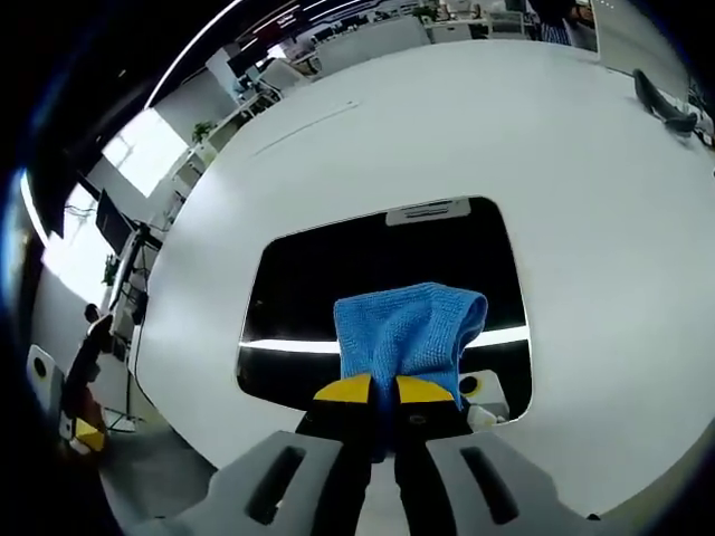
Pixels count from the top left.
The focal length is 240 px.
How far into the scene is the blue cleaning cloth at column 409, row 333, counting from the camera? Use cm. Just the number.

10.8

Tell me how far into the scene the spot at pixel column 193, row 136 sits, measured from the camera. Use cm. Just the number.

313.6

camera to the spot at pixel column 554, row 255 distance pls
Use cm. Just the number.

13.0

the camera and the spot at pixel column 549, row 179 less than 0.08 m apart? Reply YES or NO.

NO

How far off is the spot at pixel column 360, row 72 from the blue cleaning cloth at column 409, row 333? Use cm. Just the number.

77.4

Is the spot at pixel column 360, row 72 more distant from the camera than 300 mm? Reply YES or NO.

YES

